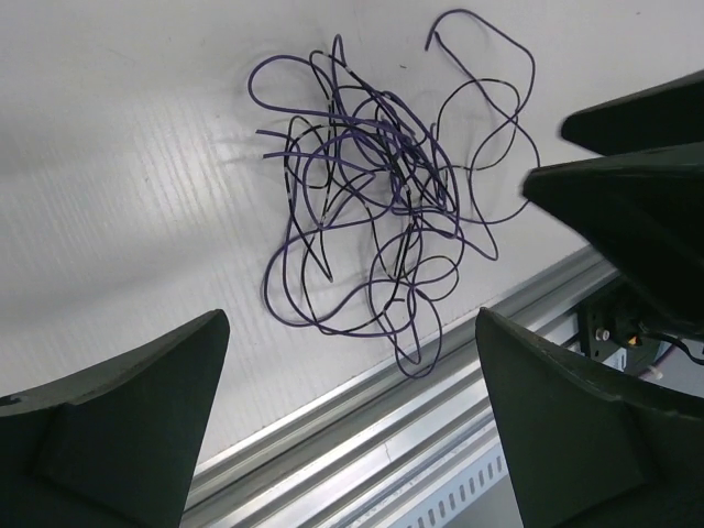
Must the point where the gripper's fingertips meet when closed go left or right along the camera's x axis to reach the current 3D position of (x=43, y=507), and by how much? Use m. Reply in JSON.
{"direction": "left", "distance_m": 0.045}

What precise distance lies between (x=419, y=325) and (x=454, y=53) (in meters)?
0.189

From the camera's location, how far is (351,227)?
270mm

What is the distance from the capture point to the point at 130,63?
0.657 ft

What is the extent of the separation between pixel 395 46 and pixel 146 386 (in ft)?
0.819

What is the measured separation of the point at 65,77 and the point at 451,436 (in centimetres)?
34.1

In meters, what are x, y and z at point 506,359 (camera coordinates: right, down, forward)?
(0.046, 0.023, 0.119)

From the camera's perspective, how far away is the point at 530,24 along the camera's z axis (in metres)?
0.312

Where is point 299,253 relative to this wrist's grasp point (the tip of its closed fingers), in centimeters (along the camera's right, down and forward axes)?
(-2.4, -3.1, 10.8)

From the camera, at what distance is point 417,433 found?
1.076ft

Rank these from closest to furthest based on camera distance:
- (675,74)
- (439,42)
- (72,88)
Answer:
1. (72,88)
2. (439,42)
3. (675,74)

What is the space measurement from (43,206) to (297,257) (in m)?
0.127

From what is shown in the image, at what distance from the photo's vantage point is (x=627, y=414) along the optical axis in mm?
66

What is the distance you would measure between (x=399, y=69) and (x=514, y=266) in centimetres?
18.1

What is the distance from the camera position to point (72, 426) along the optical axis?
70 millimetres

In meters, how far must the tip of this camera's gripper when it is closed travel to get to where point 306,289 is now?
0.116

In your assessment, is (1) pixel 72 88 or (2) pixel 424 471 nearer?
(1) pixel 72 88

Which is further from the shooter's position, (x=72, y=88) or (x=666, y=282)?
(x=72, y=88)

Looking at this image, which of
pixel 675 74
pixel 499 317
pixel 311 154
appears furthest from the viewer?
pixel 675 74

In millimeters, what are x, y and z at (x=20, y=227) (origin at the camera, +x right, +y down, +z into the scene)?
(-143, -22, 191)

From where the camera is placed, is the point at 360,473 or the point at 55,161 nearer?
the point at 55,161

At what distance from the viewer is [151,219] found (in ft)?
0.708

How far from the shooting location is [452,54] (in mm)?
283

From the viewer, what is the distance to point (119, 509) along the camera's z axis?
84 millimetres

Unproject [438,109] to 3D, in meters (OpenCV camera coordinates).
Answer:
(0.065, -0.113, 0.285)

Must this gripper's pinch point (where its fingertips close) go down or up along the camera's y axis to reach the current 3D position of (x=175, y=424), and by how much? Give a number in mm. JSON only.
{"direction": "down", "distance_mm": 20}

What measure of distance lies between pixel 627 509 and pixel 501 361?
5.7cm
